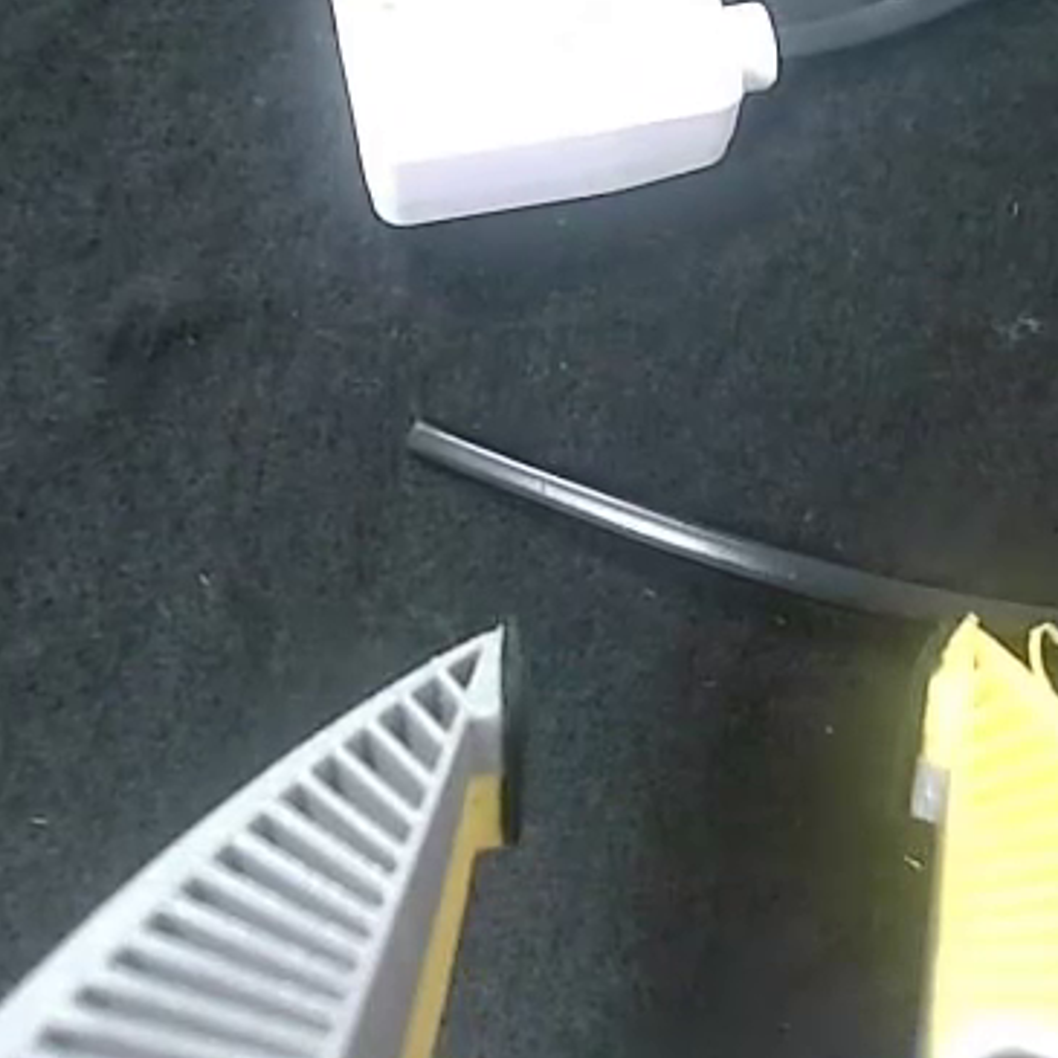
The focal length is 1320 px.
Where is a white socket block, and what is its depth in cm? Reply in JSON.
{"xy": [552, 65], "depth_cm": 16.0}
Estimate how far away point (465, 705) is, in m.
0.113
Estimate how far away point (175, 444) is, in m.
0.170
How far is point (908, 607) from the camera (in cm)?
16.3
